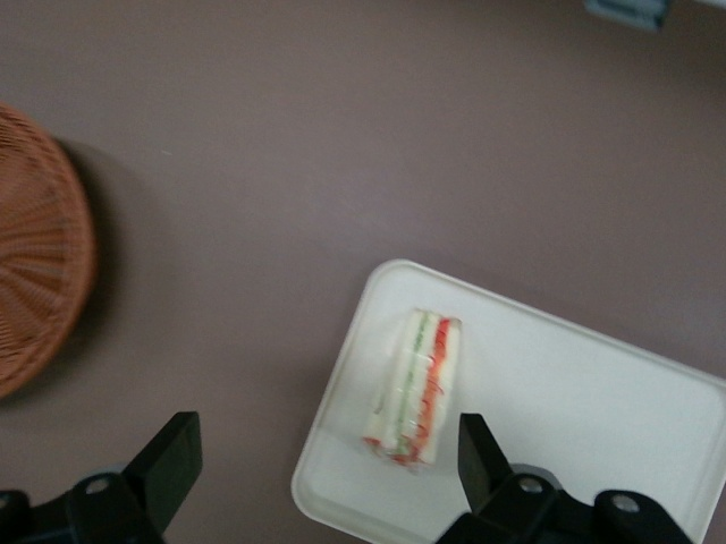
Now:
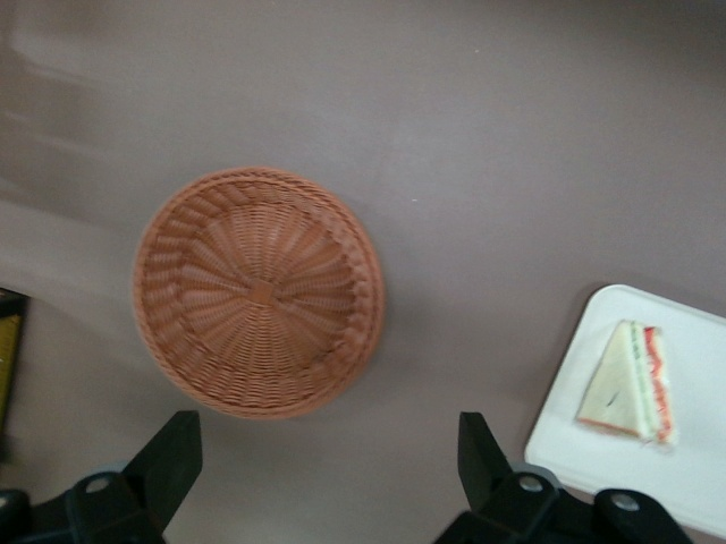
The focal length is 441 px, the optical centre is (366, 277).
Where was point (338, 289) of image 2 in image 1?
[62, 252]
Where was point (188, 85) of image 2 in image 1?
out of view
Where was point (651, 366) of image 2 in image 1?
[431, 361]
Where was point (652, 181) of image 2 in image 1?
[443, 139]
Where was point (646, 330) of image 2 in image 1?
[441, 321]
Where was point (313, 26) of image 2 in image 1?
out of view
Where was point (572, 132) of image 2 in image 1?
[348, 79]
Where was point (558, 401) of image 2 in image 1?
[336, 413]
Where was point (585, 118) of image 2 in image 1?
[363, 65]
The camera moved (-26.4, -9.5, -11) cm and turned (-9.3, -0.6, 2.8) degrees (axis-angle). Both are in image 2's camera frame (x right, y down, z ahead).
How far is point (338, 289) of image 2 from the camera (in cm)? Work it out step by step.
Same point in image 1: (62, 252)
Lens distortion: small
Corrected for the turn = (62, 252) rotated by (9.3, 0.6, -2.8) degrees = (60, 195)
Parallax in x = 60 - 338 = -278 px
Pixels from centre = 60 - 366 = -306 px
Depth = (focal length * move right - pixels from centre * move ahead) / parallax = (441 * (-26.4) - (-306) * (-11)) / (-278) = (-11642.4 - 3366) / (-278) = -15008.4 / (-278) = 54.0 cm
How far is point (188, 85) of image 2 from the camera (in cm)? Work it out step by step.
Same point in image 1: out of view, so can't triangulate
Depth ≈ 52.4 cm
